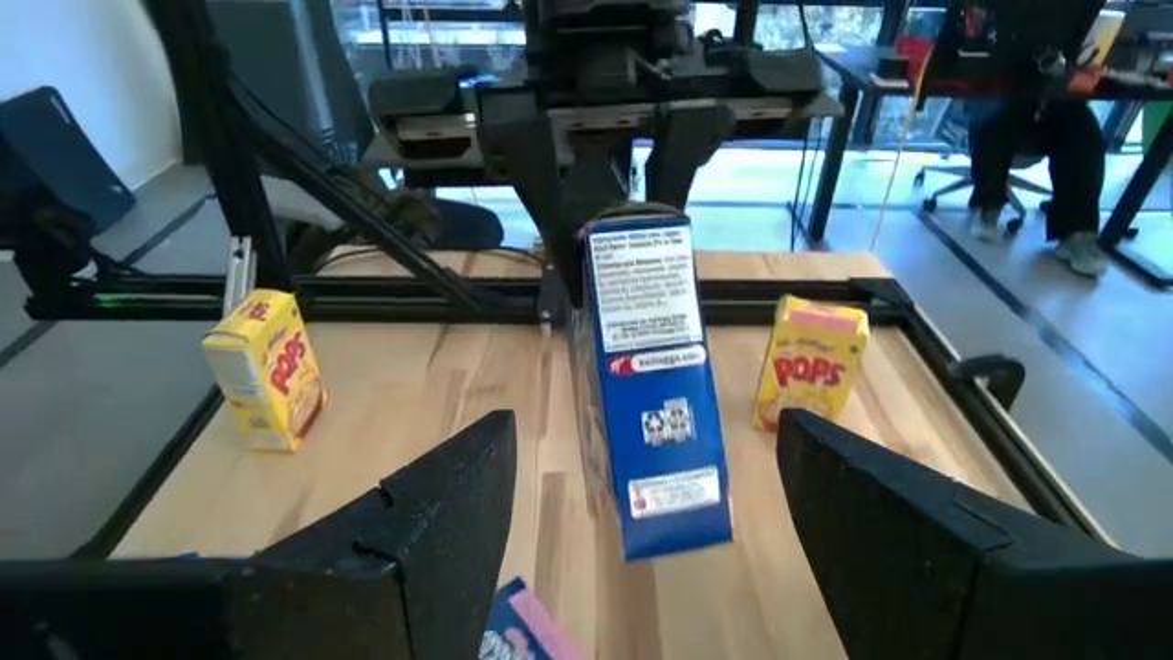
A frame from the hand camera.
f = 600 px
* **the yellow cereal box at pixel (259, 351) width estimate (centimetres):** 7.9
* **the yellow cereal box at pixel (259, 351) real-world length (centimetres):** 13.6
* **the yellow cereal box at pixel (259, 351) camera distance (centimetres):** 46.6
